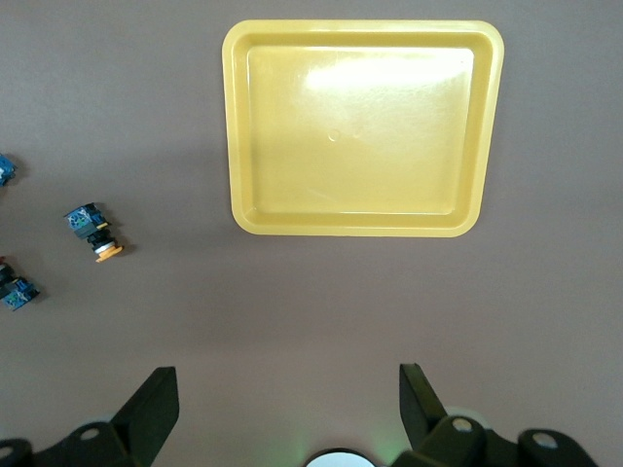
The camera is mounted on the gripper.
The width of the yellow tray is 33.1 centimetres.
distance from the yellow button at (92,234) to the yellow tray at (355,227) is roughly 36.7 centimetres
